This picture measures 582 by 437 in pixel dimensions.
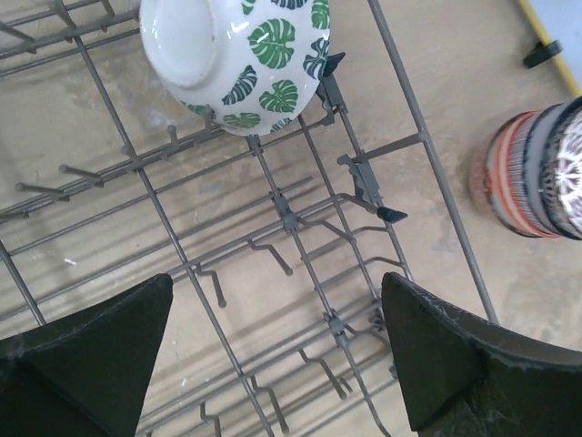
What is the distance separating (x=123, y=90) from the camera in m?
0.297

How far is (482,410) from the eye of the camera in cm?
7.0

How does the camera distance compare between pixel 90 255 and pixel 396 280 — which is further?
pixel 90 255

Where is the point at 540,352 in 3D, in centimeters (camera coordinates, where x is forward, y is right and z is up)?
(6.7, 4.7, -2.5)

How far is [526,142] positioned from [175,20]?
268 mm

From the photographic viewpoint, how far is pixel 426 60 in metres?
0.362

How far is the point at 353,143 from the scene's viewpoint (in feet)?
0.852

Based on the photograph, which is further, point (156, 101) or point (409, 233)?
point (409, 233)

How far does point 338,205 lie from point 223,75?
160 mm

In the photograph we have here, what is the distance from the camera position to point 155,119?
0.303 m

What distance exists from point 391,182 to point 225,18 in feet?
0.772

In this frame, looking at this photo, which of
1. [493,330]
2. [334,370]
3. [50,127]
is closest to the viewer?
[493,330]

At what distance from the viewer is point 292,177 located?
331mm

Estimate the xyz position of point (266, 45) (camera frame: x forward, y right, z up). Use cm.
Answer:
(17.6, -1.4, 8.8)

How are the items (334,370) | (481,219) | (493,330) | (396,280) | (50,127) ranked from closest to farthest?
(493,330)
(396,280)
(50,127)
(334,370)
(481,219)

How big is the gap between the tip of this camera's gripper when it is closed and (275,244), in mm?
180

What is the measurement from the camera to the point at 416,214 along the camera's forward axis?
361 mm

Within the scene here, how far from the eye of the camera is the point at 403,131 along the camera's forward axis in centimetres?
35.7

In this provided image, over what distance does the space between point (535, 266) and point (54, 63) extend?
51.4 cm

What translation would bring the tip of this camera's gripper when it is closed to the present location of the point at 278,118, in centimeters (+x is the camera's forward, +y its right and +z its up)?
(7.2, -0.2, 8.9)

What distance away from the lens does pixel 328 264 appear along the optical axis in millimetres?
340

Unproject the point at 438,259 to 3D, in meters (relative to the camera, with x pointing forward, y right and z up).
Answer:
(0.368, 0.149, -0.039)

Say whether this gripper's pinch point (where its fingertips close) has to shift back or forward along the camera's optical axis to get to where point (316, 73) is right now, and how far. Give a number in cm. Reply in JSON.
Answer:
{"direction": "forward", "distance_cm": 5.4}

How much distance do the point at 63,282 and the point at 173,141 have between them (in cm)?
14.7

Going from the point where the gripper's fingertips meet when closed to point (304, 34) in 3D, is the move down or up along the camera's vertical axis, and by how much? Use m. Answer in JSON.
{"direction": "up", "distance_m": 0.124}

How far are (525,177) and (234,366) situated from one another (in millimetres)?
288

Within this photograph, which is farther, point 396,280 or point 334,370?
point 334,370
